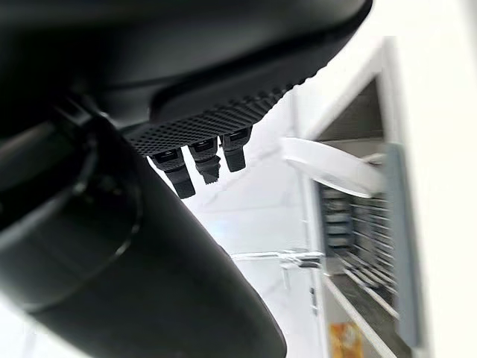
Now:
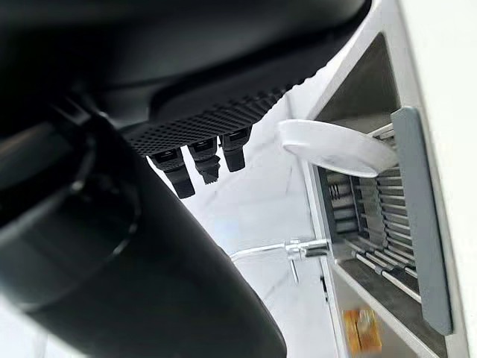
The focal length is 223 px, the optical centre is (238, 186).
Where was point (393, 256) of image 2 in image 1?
[378, 275]
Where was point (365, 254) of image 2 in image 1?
[354, 270]
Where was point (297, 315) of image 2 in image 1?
[285, 322]
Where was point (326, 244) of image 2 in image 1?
[319, 256]
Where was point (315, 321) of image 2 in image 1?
[303, 330]
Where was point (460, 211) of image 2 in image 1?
[431, 240]
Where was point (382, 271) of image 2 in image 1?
[368, 288]
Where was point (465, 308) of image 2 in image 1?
[428, 327]
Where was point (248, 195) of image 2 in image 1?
[247, 202]
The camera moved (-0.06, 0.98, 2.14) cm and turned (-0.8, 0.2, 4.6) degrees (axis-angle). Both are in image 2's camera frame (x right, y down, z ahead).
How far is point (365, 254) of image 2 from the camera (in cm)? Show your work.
Match in image 1: (354, 270)
Lens distortion: small
With the camera's turn undone = (354, 270) rotated by (0.8, -0.2, -4.6) degrees = (359, 257)
Shift in x = 359 - 365 = -6 px, too small to triangulate
Depth ~ 44.5 cm
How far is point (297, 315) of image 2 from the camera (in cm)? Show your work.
Match in image 1: (285, 322)
Lens distortion: small
With the camera's turn undone = (285, 322) rotated by (0.8, -0.2, -4.6) degrees = (294, 314)
Shift in x = 294 - 297 = -3 px, too small to triangulate
Depth ~ 65.1 cm
